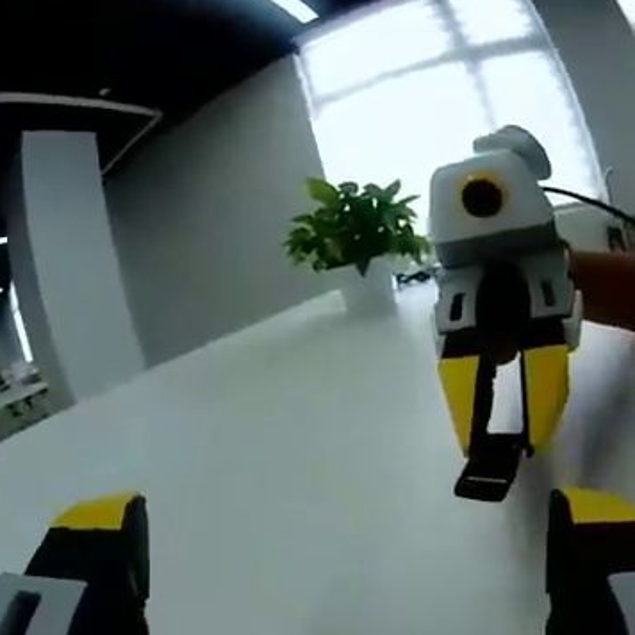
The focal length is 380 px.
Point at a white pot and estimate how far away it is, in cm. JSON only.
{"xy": [370, 295], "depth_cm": 92.6}
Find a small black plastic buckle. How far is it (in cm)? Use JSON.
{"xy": [486, 480], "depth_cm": 12.2}
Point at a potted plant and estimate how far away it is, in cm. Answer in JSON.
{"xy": [359, 227], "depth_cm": 89.2}
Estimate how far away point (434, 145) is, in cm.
216.0
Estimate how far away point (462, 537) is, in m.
0.159
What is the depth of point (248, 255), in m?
2.760
